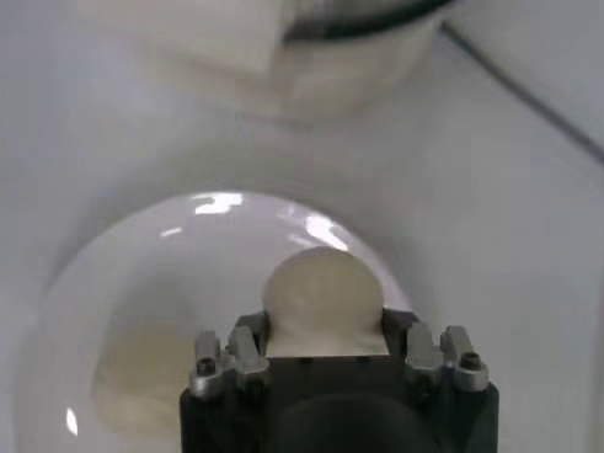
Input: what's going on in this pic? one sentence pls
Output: A black gripper with metal fittings is at a pale, rounded, dough-like item over a shiny white dish, with a second similar item to the left and a blurry whitish object with a dark cable behind.
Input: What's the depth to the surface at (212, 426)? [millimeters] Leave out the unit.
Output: 134
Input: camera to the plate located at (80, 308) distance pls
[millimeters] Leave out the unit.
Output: 316
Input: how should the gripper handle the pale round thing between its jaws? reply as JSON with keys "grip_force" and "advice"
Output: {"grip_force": "low", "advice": "It looks soft, so close the jaws gently, lift slowly and avoid squeezing it out of shape."}
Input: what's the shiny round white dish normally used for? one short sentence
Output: It's normally used for holding or serving food.
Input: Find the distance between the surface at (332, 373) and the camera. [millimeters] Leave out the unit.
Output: 156
